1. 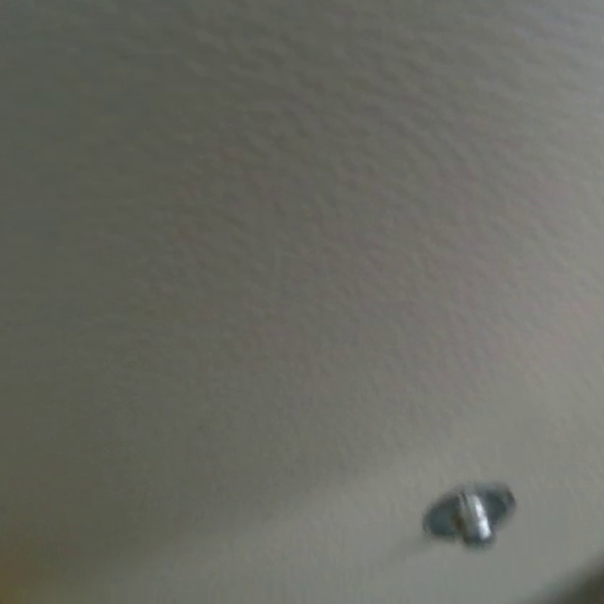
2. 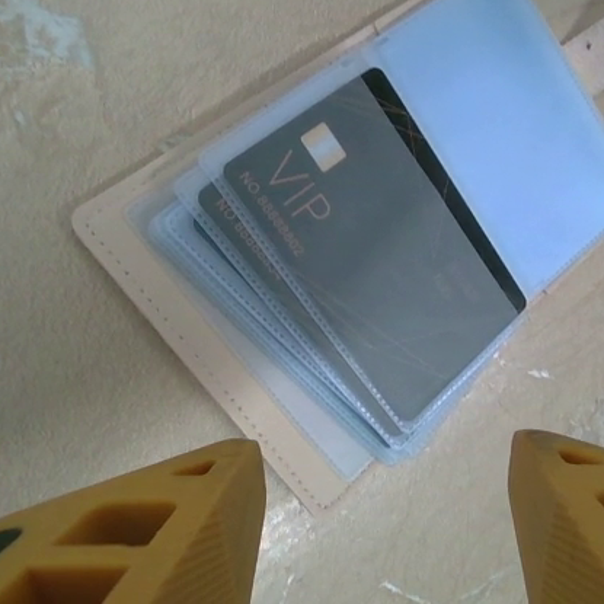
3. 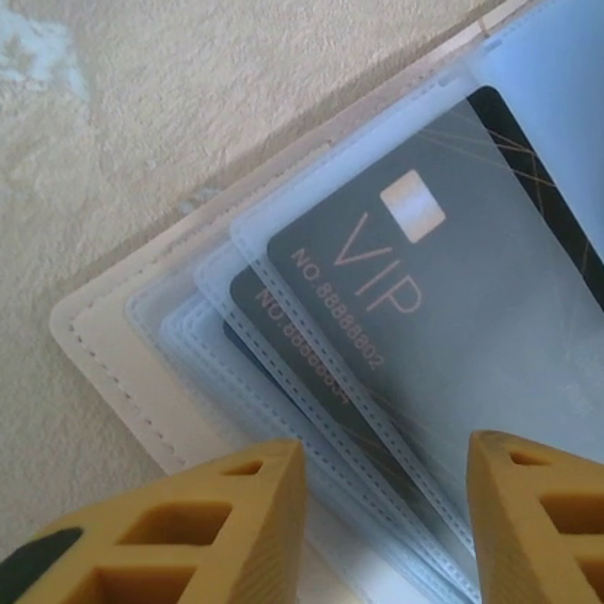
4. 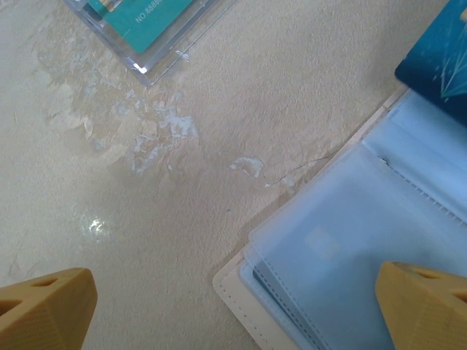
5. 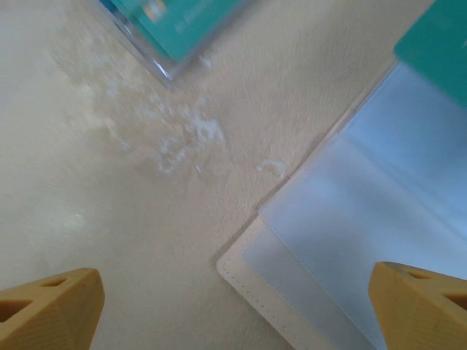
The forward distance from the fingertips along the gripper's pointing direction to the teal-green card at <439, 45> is 1.2 centimeters.
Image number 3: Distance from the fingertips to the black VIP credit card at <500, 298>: 3.8 centimeters.
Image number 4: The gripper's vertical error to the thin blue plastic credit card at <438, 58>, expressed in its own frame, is 6.5 centimeters up.
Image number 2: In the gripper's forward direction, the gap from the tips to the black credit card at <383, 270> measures 7.4 centimeters.
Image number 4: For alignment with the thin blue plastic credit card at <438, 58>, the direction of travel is right.
